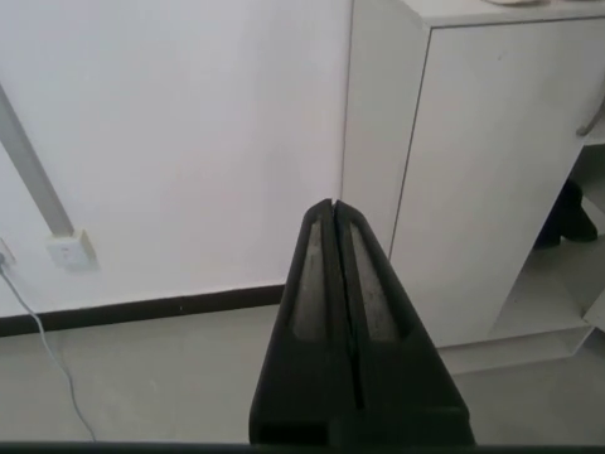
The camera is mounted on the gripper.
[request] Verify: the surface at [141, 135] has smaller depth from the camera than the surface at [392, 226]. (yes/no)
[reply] no
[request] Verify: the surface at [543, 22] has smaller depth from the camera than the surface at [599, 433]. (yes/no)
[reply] yes
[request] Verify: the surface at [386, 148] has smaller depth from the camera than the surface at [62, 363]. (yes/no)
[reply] yes
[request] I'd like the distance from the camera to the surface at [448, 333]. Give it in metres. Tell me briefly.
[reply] It's 0.783m away.
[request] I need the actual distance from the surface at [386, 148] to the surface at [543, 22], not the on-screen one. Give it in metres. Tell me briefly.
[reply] They're about 0.209m apart.
